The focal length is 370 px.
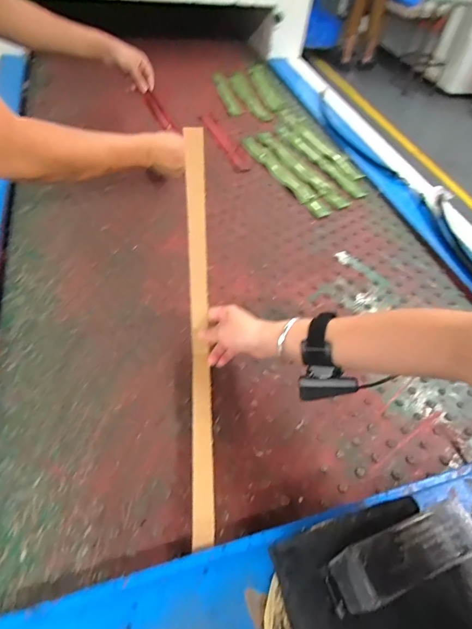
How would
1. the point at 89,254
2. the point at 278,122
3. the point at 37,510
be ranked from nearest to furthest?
the point at 37,510 < the point at 89,254 < the point at 278,122

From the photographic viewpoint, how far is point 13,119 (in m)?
0.495

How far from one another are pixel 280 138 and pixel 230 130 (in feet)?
0.472

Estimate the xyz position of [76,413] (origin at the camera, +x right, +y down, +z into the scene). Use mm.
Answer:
(-207, 128, 475)

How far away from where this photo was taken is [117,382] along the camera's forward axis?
0.504m

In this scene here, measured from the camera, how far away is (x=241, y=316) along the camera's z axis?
483mm

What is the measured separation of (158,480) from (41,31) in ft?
3.231

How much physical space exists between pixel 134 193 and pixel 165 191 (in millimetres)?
68

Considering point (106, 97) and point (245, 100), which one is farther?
point (245, 100)

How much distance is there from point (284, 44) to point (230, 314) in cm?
128.1

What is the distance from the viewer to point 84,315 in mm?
566

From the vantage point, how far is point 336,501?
1.438 ft

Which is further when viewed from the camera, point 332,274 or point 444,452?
point 332,274

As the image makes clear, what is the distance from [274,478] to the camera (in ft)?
1.463

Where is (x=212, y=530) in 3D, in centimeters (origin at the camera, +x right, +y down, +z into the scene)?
(-2.5, 22.7, 38.6)

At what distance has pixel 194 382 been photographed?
50.0cm

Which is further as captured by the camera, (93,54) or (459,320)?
(93,54)

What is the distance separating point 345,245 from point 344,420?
14.46 inches

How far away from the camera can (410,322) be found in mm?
378

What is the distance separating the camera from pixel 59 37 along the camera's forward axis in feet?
2.749

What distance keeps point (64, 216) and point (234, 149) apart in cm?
46.5

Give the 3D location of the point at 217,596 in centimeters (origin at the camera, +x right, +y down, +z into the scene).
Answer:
(-1.8, 27.1, 35.4)

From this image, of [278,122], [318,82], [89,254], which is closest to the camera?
[89,254]
